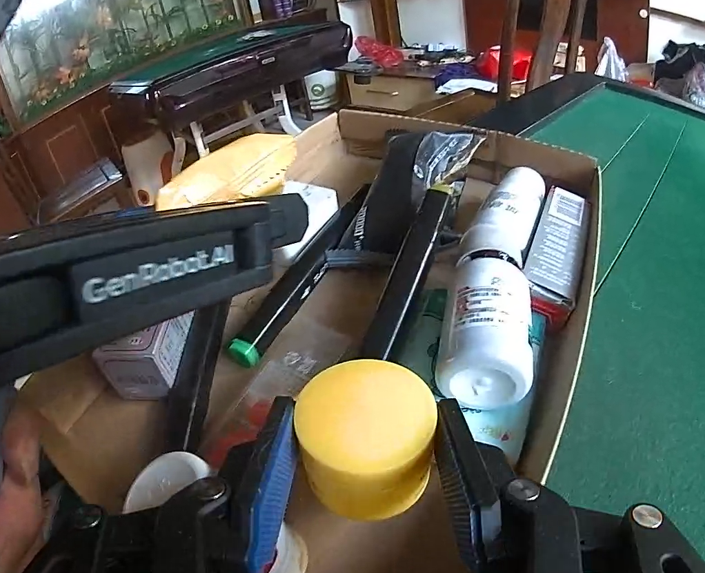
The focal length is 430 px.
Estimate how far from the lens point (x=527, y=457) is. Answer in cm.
Around 13.1 cm.
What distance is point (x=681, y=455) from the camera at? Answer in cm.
Around 12.8 cm.
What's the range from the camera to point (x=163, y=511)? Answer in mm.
Around 68 mm.
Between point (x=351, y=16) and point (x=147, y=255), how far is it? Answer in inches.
Around 121.5 in.
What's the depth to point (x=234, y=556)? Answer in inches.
Around 2.4 in.
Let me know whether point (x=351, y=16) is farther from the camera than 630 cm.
No.
